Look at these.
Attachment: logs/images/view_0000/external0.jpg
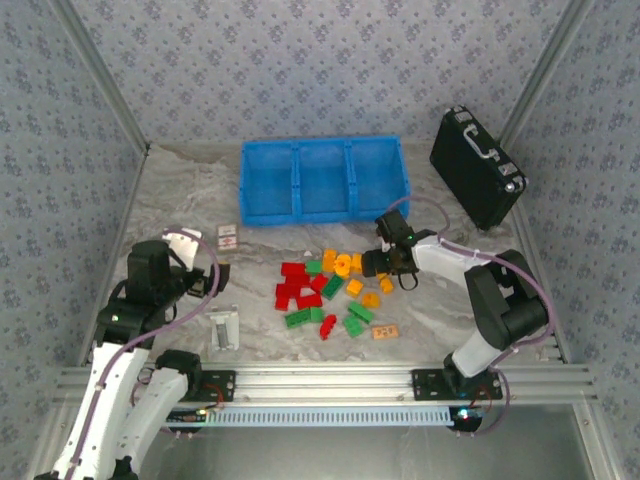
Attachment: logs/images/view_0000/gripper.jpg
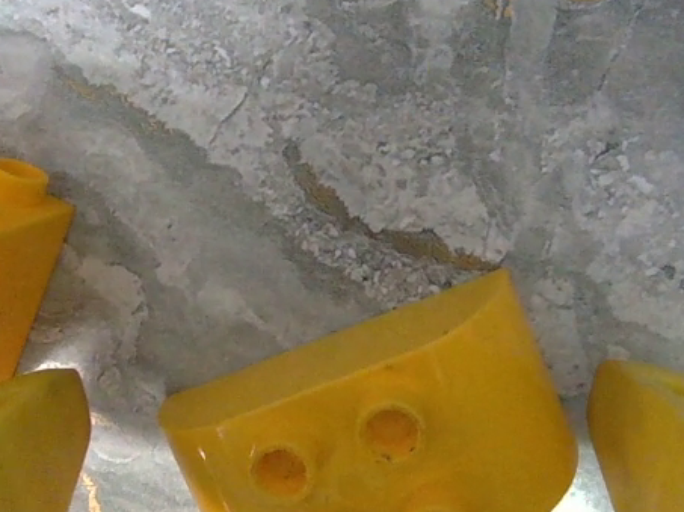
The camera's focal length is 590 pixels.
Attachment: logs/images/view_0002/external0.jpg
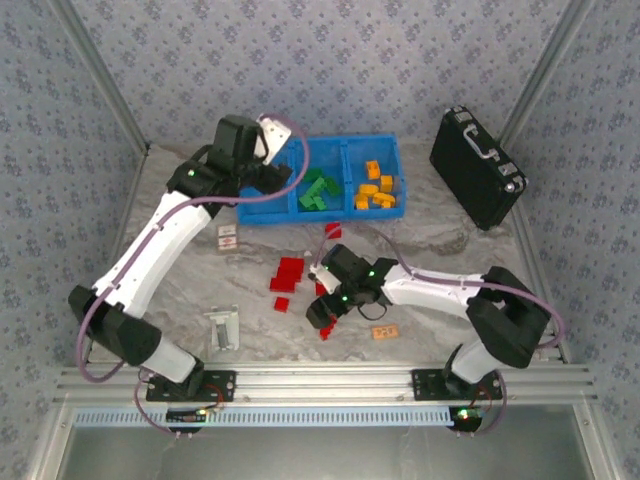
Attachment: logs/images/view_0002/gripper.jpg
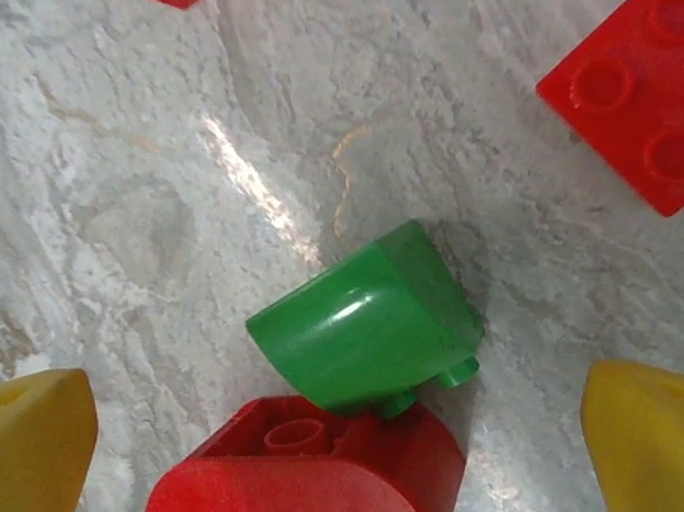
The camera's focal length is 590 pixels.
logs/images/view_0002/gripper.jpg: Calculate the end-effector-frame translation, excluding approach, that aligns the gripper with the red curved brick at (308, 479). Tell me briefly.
Correction is 0.2 inches to the left and 0.9 inches down.
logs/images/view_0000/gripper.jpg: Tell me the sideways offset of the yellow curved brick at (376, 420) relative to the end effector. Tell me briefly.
Estimate: 0.2 inches to the right.
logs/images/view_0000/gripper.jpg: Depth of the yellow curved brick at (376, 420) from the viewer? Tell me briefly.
About 3.3 inches from the camera.
